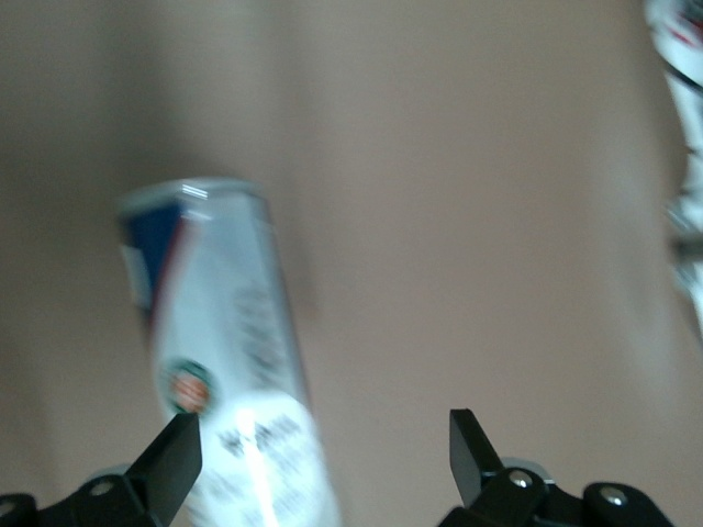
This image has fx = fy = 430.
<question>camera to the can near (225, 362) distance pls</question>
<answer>187 mm</answer>
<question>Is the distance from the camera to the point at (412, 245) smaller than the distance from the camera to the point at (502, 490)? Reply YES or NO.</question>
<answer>NO</answer>
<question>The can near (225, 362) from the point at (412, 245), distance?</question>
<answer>157 mm</answer>
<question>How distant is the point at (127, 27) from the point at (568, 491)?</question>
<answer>443 mm</answer>
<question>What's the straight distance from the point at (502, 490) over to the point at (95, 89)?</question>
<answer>284 mm</answer>
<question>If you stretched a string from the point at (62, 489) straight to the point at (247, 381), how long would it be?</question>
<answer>140 mm</answer>
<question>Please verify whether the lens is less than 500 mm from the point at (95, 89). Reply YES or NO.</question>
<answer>YES</answer>
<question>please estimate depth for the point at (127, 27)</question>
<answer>254 mm</answer>
